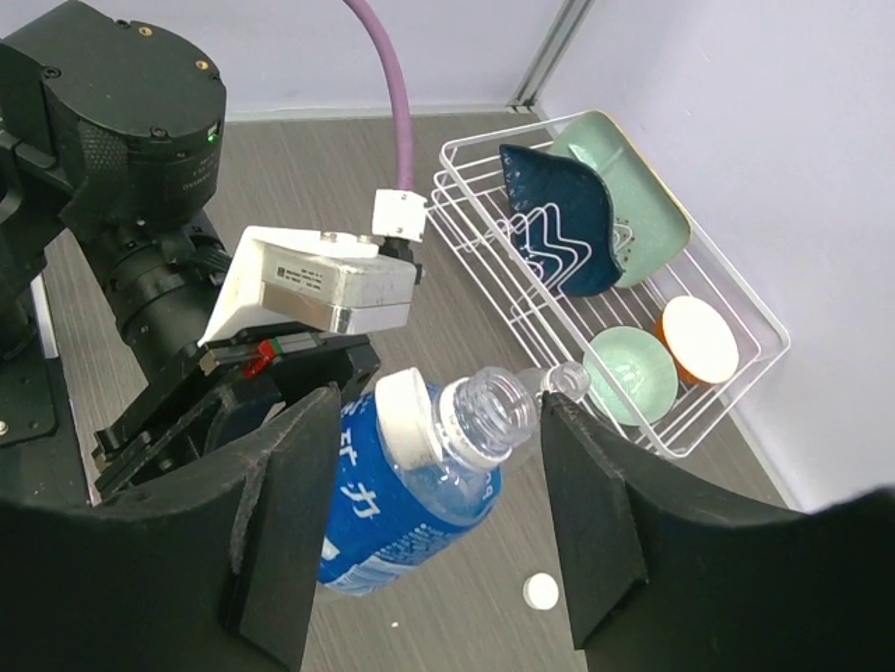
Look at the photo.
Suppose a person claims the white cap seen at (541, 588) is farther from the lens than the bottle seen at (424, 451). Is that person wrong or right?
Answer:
right
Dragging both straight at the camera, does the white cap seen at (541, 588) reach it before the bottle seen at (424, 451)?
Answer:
no
